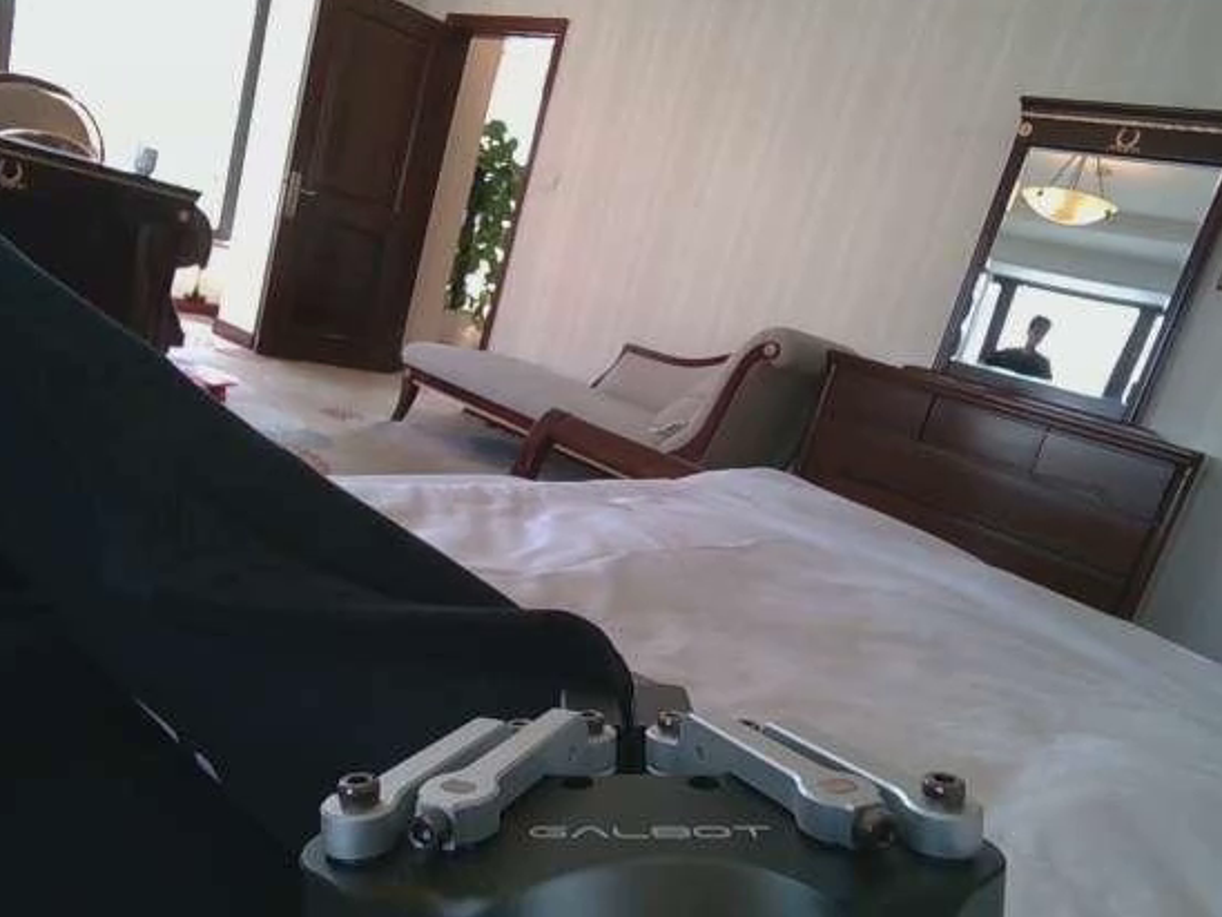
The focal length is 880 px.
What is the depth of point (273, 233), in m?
4.685
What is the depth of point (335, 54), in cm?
456.1
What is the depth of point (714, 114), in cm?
388.7
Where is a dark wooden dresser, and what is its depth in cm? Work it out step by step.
Position in the image: (1055, 494)
Edges: (823, 393), (1166, 539)
Apparent size = √((1166 − 823)² + (539 − 393)²) = 373 px
Real size ≈ 111.6 cm
Distance = focal length × real size / apparent size = 880 × 111.6 / 373 = 263.3 cm
